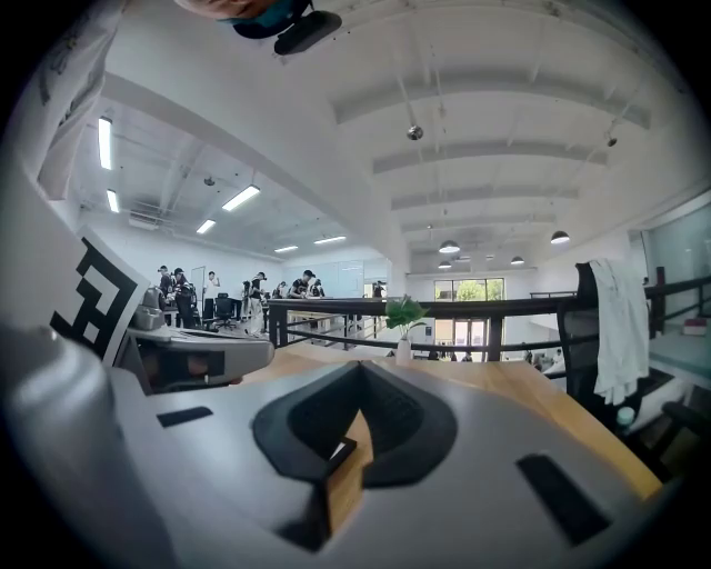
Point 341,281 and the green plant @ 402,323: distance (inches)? 208.7
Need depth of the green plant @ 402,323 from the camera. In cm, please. 55.3
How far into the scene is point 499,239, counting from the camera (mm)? 4774
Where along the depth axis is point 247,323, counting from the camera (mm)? 4148
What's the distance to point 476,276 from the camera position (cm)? 533.0
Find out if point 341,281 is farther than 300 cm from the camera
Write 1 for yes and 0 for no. 1
